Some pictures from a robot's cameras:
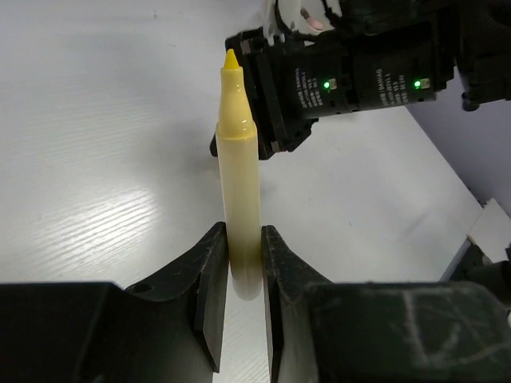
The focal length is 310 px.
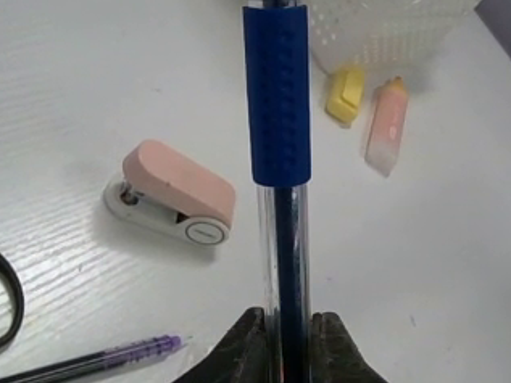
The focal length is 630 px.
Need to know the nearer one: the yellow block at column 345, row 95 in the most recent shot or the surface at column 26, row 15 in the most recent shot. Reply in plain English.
Of the two, the yellow block at column 345, row 95 in the most recent shot and the surface at column 26, row 15 in the most recent shot, the one nearest the camera is the surface at column 26, row 15 in the most recent shot.

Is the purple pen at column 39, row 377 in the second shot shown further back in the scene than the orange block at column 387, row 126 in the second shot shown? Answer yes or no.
No

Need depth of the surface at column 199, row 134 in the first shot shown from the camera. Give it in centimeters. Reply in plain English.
The distance from the camera to the surface at column 199, row 134 in the first shot shown is 35 cm.

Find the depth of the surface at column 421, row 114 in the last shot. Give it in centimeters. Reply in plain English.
The surface at column 421, row 114 in the last shot sits 52 cm from the camera.

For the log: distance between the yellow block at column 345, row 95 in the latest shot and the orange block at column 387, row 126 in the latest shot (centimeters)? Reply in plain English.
Measured in 3D, the distance from the yellow block at column 345, row 95 in the latest shot to the orange block at column 387, row 126 in the latest shot is 4 cm.

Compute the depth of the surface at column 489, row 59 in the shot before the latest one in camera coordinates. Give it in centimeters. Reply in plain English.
The image puts the surface at column 489, row 59 in the shot before the latest one at a depth of 17 cm.

